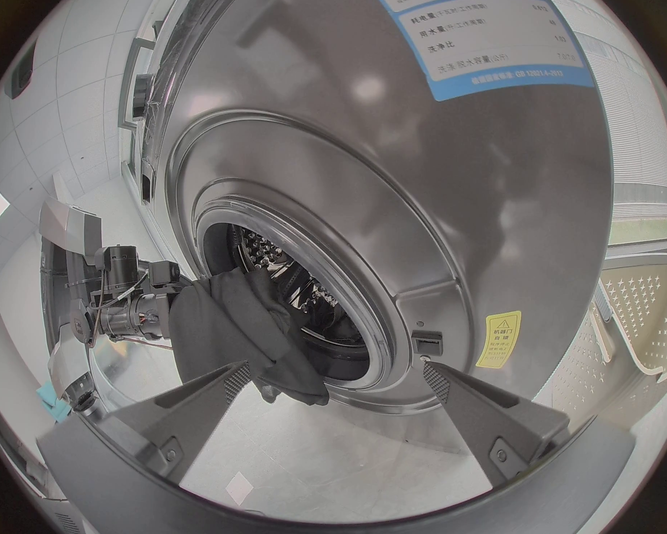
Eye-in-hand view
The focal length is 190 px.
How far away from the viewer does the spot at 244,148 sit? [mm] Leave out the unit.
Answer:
99
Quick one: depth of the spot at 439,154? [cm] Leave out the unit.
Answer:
5.5
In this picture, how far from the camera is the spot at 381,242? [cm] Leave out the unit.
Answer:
9.5
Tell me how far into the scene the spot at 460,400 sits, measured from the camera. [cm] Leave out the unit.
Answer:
6.3
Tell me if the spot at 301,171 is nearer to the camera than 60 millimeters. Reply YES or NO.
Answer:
NO.
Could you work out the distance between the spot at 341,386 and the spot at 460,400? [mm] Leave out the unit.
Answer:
243
